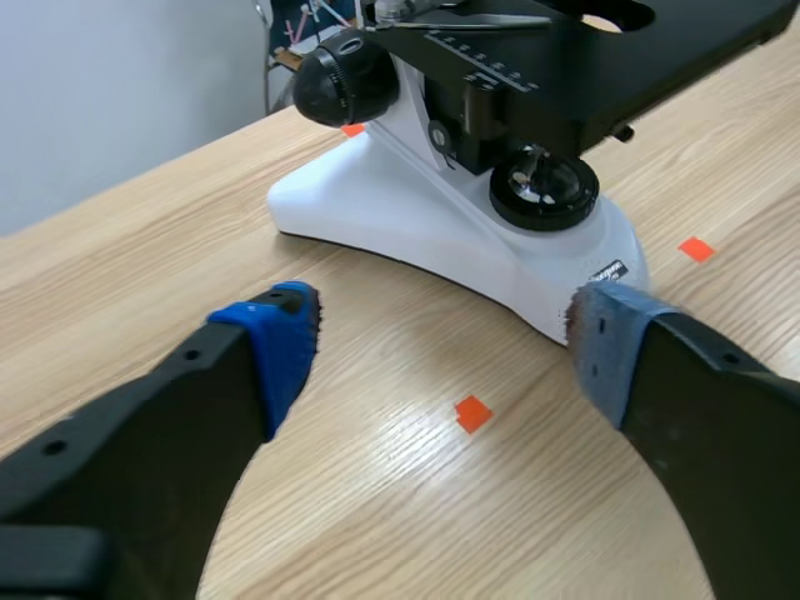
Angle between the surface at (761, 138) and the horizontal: 0 degrees
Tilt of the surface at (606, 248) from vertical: 63 degrees
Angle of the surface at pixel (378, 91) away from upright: 3 degrees
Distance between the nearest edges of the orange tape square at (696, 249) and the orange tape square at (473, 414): 7.6 inches
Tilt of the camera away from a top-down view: 37 degrees
